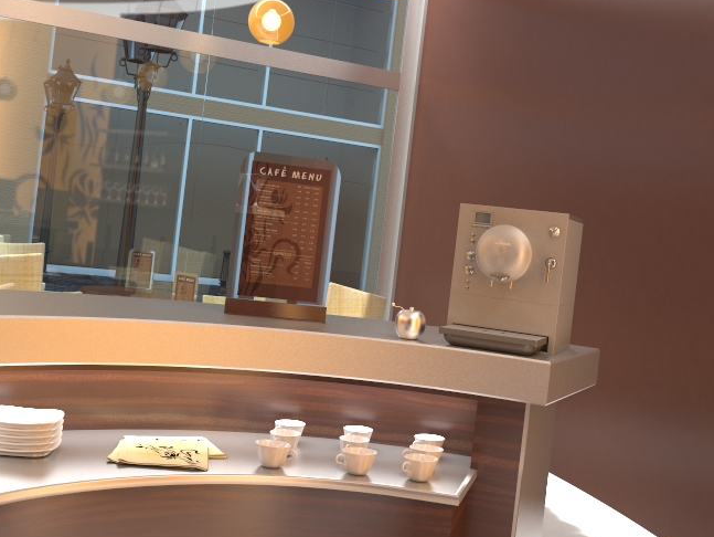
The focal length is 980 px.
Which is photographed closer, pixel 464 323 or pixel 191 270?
pixel 464 323

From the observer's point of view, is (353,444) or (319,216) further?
(319,216)

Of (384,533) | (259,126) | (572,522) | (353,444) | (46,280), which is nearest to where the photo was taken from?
(384,533)

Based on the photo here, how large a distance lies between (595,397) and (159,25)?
13.1 feet

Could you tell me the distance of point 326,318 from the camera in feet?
8.66

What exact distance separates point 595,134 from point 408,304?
2.53 meters

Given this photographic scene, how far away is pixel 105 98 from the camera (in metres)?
6.87

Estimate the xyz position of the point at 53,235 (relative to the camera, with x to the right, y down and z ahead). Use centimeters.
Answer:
(-208, -23, 681)

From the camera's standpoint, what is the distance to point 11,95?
6626 millimetres

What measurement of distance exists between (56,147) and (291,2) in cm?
204

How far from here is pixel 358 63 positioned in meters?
7.60

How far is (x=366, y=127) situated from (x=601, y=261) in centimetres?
292

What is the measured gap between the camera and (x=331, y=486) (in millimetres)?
2065

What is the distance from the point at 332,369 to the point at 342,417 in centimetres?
23

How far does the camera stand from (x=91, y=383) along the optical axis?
2.28m

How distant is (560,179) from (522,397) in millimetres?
3752

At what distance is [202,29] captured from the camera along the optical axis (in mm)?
7097

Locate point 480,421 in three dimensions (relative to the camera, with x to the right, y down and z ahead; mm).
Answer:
(290, 357, 2294)

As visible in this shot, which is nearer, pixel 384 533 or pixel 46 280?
pixel 384 533

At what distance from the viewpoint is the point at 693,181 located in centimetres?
448

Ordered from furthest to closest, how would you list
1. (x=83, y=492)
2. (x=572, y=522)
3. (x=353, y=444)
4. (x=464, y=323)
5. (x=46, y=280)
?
(x=46, y=280)
(x=572, y=522)
(x=464, y=323)
(x=353, y=444)
(x=83, y=492)

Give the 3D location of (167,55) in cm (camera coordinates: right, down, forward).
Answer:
(-136, -152, 702)

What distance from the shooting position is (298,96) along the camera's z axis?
7.43m
